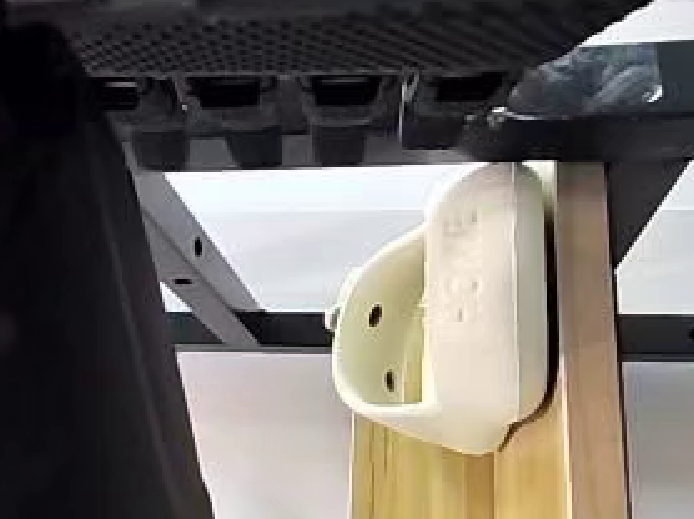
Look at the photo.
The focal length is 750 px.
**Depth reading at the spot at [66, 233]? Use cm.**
6 centimetres

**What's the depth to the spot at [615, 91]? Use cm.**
19 centimetres

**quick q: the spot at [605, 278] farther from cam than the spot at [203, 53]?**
yes

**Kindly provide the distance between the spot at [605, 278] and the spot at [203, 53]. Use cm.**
15 centimetres

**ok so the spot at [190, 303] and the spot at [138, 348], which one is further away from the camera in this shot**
the spot at [190, 303]

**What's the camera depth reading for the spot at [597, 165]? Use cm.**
21 centimetres

